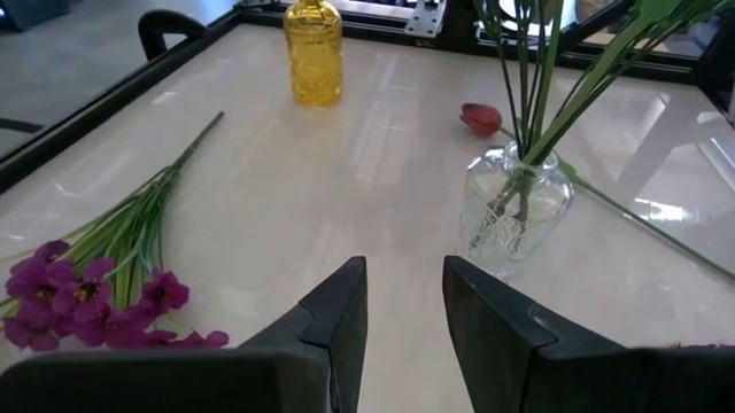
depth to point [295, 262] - 29 cm.
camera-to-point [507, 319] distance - 7 cm.
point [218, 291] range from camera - 27 cm.
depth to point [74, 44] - 263 cm.
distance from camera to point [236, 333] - 25 cm.
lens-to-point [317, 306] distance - 7 cm.
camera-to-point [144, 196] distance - 31 cm.
